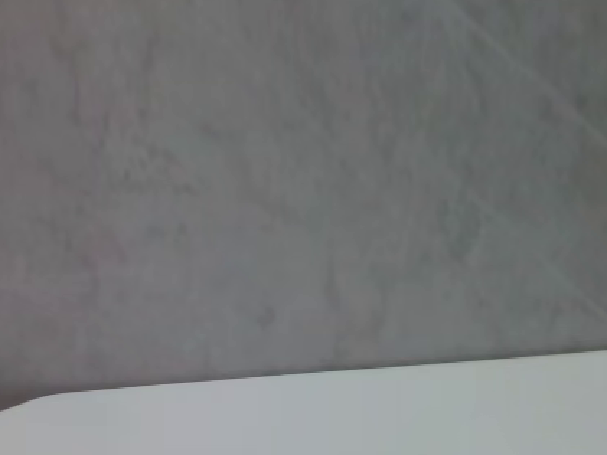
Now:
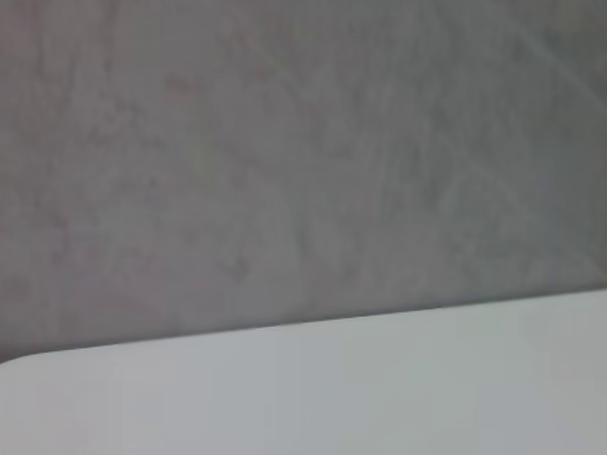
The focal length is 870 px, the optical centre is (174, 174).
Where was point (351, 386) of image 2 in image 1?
[374, 441]
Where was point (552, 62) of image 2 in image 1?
[581, 124]
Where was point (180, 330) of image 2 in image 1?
[204, 375]
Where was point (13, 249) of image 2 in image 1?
[42, 289]
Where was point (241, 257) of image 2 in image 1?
[266, 304]
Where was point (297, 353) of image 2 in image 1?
[320, 404]
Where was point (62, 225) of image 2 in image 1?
[91, 267]
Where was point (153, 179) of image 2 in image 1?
[182, 225]
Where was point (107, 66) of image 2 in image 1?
[141, 114]
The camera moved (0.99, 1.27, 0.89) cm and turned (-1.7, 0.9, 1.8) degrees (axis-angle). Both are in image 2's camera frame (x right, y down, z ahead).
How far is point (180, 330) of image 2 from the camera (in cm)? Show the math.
Same point in image 1: (204, 375)
Lens distortion: small
Without the rotation = (204, 375) rotated by (1.7, -0.9, -1.8) degrees = (196, 347)
Disparity in y = 347 - 330 = 17 px
Pixels from centre = 347 - 174 = 173 px
Depth = (focal length * move down - pixels from centre * move ahead) / disparity = (870 * 1.27 - 173 * 0.89) / 17 = (1104.9 - 153.97) / 17 = 950.93 / 17 = 55.9 cm
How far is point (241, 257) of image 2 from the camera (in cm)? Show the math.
Same point in image 1: (266, 304)
Lens distortion: small
Without the rotation = (266, 304) rotated by (1.7, -0.9, -1.8) degrees = (255, 275)
Disparity in y = 275 - 257 = 18 px
Pixels from centre = 275 - 174 = 101 px
Depth = (focal length * move down - pixels from centre * move ahead) / disparity = (870 * 1.27 - 101 * 0.89) / 18 = (1104.9 - 89.89) / 18 = 1015.01 / 18 = 56.4 cm
